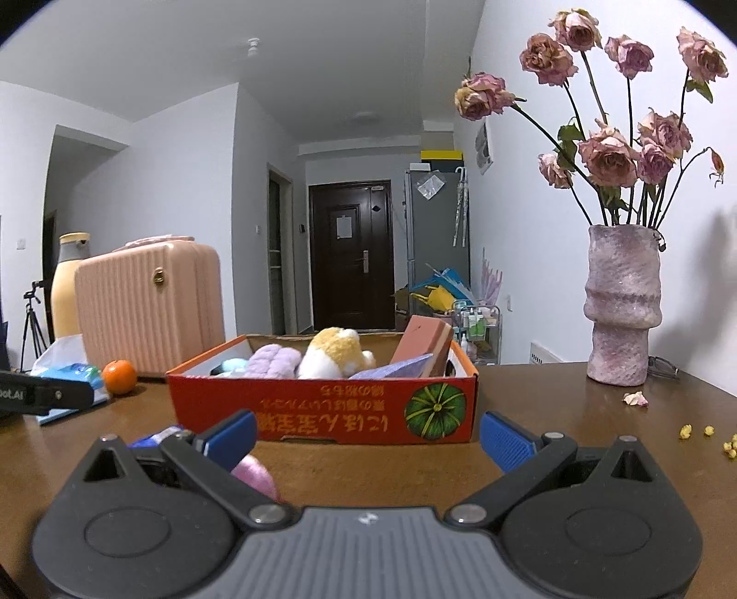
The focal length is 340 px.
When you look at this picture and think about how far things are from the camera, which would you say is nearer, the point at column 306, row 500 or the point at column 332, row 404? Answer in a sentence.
The closer one is the point at column 306, row 500.

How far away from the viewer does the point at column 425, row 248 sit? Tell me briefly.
2.98 m from the camera.

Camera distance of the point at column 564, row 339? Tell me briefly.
Estimated at 1.10 m.

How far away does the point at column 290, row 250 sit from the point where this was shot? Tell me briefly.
Looks like 4.20 m.

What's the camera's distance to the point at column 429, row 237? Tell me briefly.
2.96 m.

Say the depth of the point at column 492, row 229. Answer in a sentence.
I'd estimate 2.11 m.

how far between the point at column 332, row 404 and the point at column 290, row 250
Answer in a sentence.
The distance is about 4.15 m.

